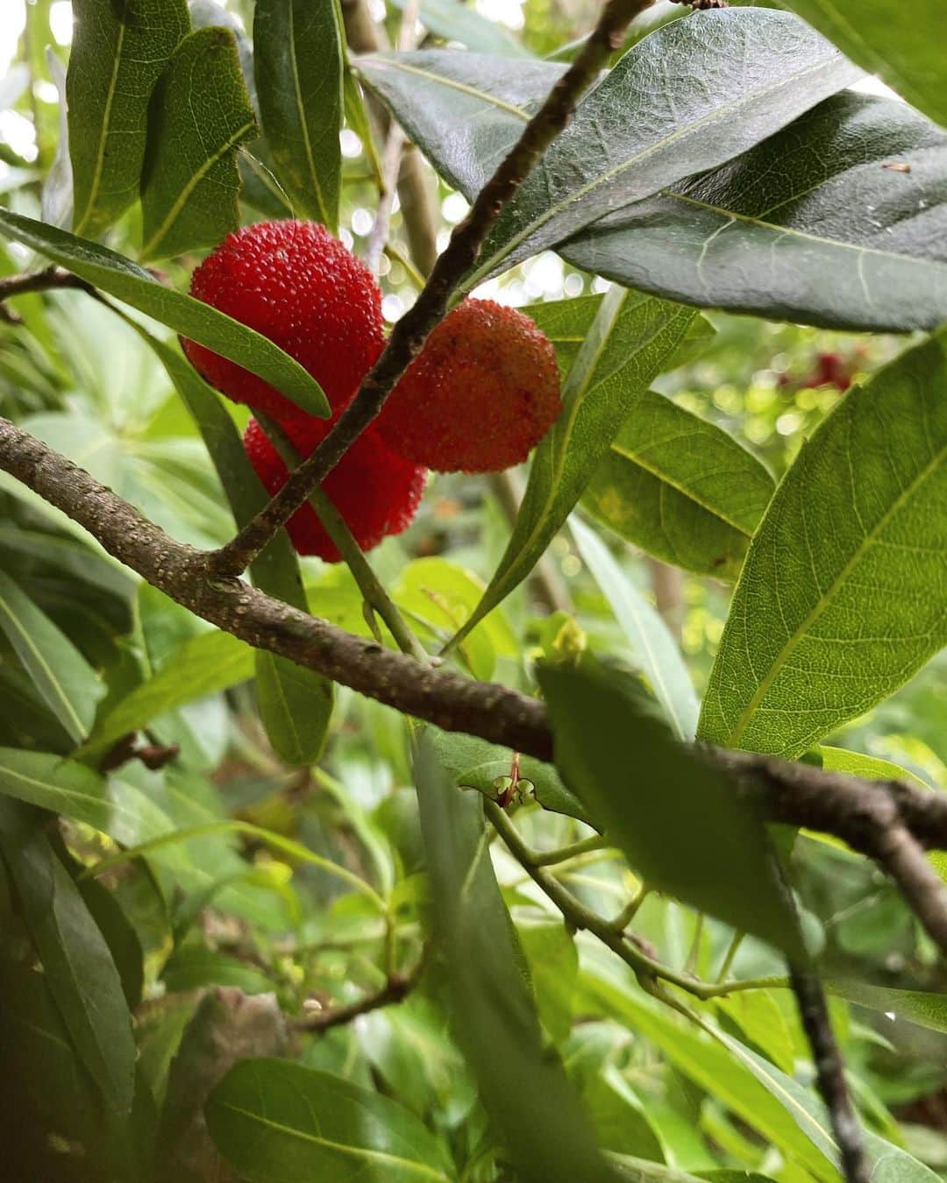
open gripper how much for the bumpy red fruit at [290, 309]? In m, please. Tell me briefly. Answer: That'd be about 0.022 metres.
Quick check: width of the fruit cluster at [338, 345]? In m, please. Tell me briefly. Answer: About 0.044 metres, judging by the image.
